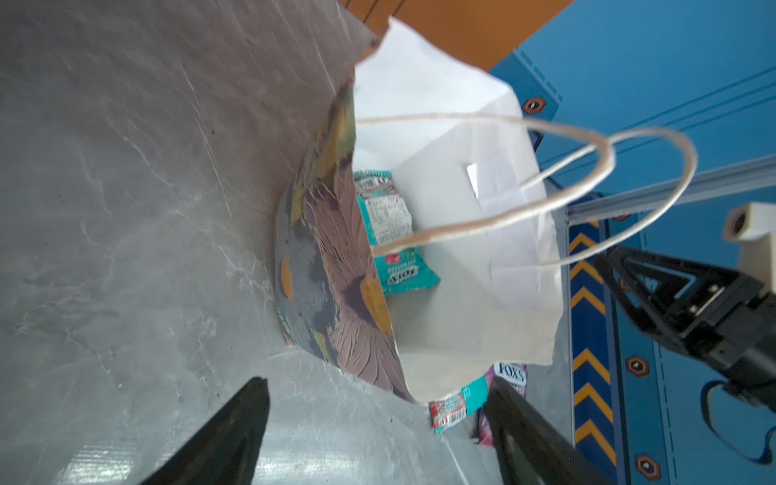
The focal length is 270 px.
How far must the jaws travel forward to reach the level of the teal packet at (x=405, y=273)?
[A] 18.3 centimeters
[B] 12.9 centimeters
[A] 18.3 centimeters
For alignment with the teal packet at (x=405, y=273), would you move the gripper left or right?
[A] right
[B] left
[A] right
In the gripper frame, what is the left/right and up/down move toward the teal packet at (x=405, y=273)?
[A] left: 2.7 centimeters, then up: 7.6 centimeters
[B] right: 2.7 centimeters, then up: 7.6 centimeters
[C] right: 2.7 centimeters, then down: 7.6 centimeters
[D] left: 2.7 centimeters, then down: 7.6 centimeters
[C] right: 2.7 centimeters, then down: 7.6 centimeters
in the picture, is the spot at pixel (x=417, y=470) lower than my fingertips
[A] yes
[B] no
[A] yes
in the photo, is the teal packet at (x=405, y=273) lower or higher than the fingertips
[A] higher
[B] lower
[A] higher
